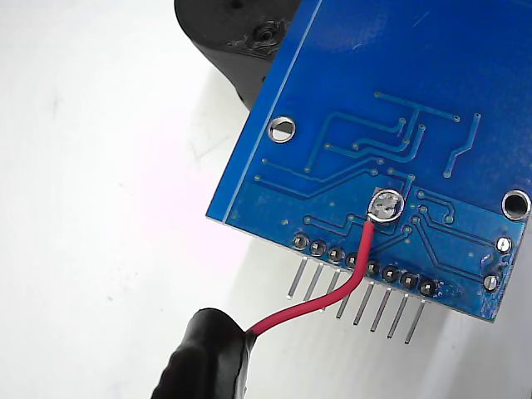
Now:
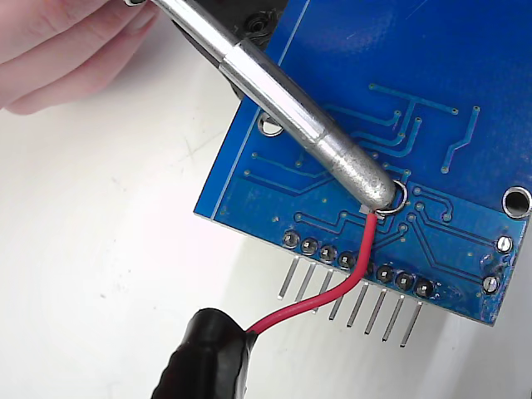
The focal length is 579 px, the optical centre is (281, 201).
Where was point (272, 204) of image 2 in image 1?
[282, 208]
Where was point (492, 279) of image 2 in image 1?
[492, 278]
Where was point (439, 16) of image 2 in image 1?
[441, 26]
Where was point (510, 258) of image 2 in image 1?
[509, 257]
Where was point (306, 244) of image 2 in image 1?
[315, 246]
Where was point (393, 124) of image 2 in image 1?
[398, 131]
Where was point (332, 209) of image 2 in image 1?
[340, 212]
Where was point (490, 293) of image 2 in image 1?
[490, 291]
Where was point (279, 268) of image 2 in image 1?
[284, 270]
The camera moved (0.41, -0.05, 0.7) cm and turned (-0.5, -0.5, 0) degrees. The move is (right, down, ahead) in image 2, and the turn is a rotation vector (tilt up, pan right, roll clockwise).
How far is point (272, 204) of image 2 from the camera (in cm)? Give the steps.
In image 1: (282, 208)
Lens distortion: small
With the camera's turn undone = (282, 208) rotated by (0.5, 0.5, 0) degrees = (287, 203)
Shift in x = 287 - 272 = 15 px
Pixels from centre = 287 - 281 = 6 px
Depth = (focal length · move right - pixels from centre · move ahead) / shift = (579 · 0.41 - 6 · 0.7) / 15 = (237.39 - 4.2) / 15 = 233.19 / 15 = 15.5 cm
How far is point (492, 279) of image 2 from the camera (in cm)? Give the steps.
In image 1: (492, 278)
Lens distortion: too large to triangulate
Depth ≈ 14.0 cm
